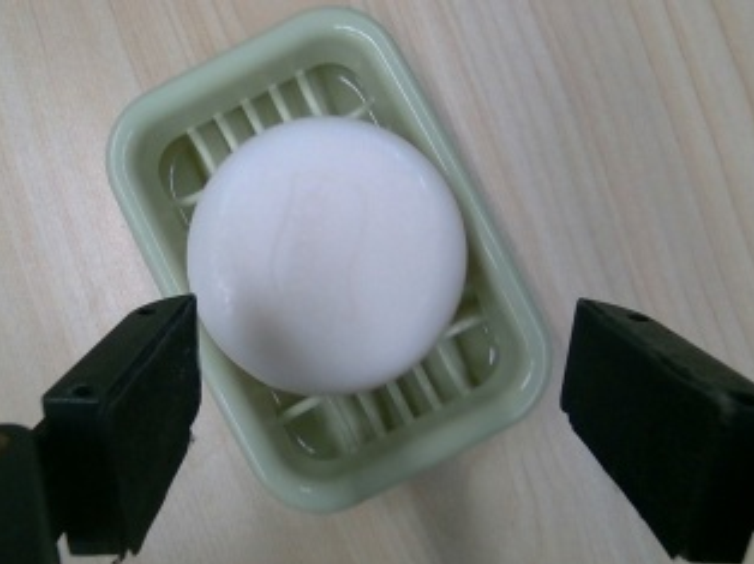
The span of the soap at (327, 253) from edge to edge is 6.2 cm.
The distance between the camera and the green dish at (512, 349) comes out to 13.9 cm.
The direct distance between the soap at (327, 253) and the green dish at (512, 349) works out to 6.1 cm.
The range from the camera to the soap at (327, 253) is 11.2 cm.
